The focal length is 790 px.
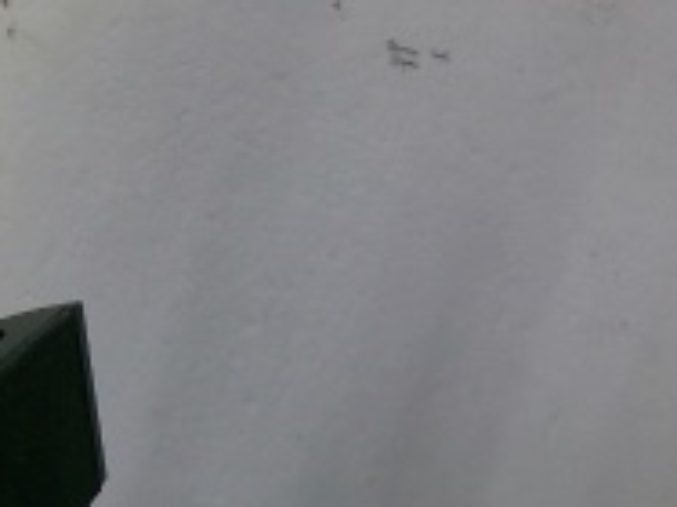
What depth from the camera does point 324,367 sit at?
205 mm

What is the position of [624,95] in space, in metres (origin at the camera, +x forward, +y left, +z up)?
(0.201, -0.074, 0.041)

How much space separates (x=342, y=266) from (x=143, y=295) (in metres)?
0.052

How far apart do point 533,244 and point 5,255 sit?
0.451ft

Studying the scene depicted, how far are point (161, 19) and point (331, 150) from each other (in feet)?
0.179

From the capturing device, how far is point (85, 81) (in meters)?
0.210

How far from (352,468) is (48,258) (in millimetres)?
96

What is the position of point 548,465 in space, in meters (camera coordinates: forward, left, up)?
(0.201, -0.056, -0.056)

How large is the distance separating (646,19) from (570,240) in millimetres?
60

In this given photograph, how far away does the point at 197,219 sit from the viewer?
20.8 cm

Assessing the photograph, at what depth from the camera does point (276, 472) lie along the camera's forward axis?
0.205 meters

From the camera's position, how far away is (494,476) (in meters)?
0.201

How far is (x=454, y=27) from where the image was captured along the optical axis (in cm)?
20.4

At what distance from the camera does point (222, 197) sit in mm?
207

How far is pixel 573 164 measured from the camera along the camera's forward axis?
0.202 metres

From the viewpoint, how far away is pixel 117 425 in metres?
0.208

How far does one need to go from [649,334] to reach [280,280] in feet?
0.321

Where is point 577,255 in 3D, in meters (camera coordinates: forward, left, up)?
(0.201, -0.062, -0.001)
